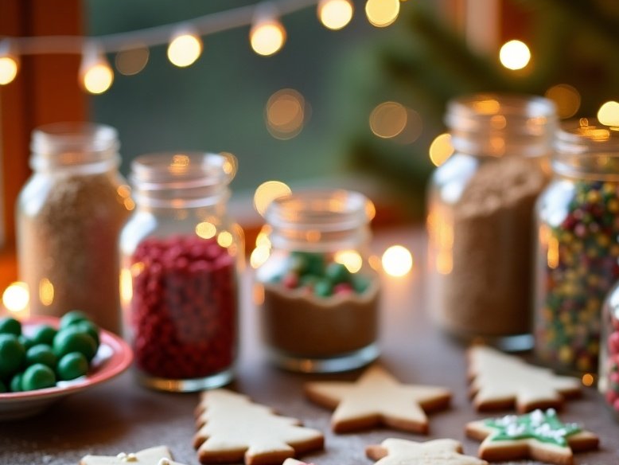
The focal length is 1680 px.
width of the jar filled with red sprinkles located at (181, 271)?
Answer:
6.5 centimeters
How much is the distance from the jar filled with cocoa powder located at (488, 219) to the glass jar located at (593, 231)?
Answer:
7.6 centimeters
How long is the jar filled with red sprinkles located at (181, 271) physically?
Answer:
12.7 centimeters
